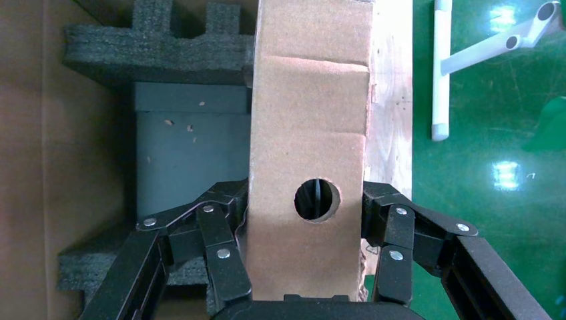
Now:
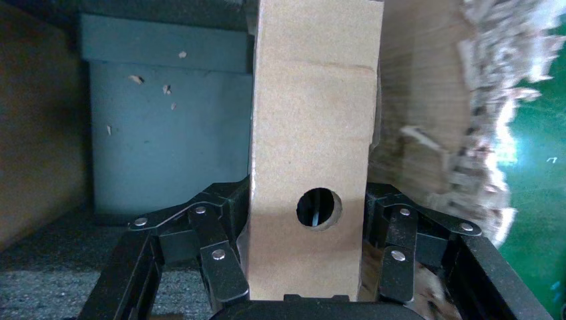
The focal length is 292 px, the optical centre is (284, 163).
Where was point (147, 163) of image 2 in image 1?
[175, 183]
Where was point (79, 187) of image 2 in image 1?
[124, 203]
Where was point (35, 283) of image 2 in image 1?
[103, 262]
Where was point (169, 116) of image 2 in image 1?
[192, 147]
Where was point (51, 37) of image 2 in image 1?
[113, 97]
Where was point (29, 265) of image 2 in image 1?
[98, 250]
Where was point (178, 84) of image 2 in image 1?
[198, 124]
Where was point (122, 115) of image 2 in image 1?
[158, 148]
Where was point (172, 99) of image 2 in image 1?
[194, 135]
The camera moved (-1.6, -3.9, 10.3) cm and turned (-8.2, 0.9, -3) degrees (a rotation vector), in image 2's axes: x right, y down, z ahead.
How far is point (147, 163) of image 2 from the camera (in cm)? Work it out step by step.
Same point in image 1: (175, 183)
Lens distortion: small
With the camera's turn undone = (175, 183) rotated by (8.2, -0.9, 3) degrees = (170, 135)
Shift in y = 135 - 163 = -28 px
Pixels from centre = 135 - 163 = -28 px
Depth = (focal length × move down - pixels from centre × move ahead) / shift = (292 × (-3.9) - (-28) × 10.3) / (-28) = (-1138.8 - (-288.4)) / (-28) = -850.4 / (-28) = 30.4 cm
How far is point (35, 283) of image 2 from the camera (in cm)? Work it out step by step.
Same point in image 1: (103, 262)
Lens distortion: small
With the camera's turn undone = (103, 262) rotated by (8.2, -0.9, 3) degrees = (99, 209)
Shift in y = 209 - 283 = -74 px
Pixels from centre = 209 - 163 = 46 px
Depth = (focal length × move down - pixels from centre × move ahead) / shift = (292 × (-3.9) - 46 × 10.3) / (-74) = (-1138.8 - 473.8) / (-74) = -1612.6 / (-74) = 21.8 cm
